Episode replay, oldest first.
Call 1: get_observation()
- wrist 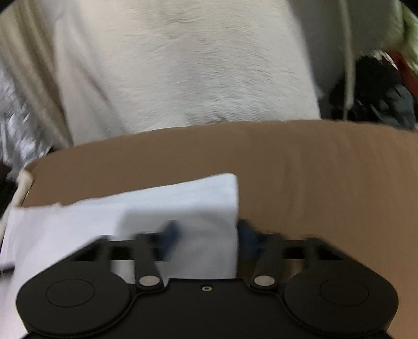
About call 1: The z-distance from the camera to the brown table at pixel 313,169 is 6.0 inches.
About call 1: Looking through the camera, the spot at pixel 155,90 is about 15.0 inches away.
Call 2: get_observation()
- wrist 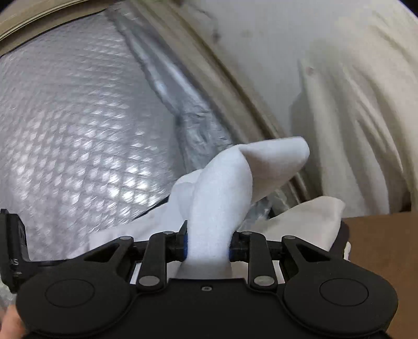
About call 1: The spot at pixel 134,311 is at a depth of 1.8 inches.
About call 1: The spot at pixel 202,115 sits 15.7 inches from the camera.
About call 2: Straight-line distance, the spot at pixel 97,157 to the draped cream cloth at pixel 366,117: 36.6 inches.
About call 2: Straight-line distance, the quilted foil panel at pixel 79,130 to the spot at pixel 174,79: 22.1 inches.
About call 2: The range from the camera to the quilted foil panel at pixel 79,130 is 27.1 inches.
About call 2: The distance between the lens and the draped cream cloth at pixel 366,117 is 15.4 inches.
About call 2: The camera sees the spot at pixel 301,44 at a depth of 29.0 inches.
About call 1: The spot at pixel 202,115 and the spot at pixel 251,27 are 8.5 inches apart.
